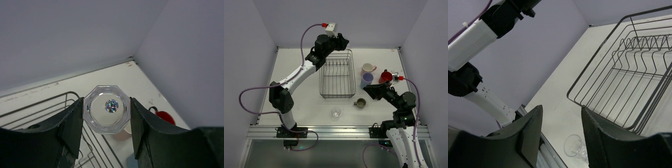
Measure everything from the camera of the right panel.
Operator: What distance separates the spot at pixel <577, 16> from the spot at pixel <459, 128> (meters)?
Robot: About 0.987 m.
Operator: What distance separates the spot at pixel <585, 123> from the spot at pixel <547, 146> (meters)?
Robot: About 0.483 m.
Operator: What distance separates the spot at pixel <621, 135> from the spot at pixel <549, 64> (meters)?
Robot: About 0.883 m.
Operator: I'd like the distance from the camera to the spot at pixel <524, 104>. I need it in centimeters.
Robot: About 90.1 cm.
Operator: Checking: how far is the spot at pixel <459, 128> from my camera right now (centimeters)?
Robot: About 74.0 cm.
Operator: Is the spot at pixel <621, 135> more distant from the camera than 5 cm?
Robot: Yes.
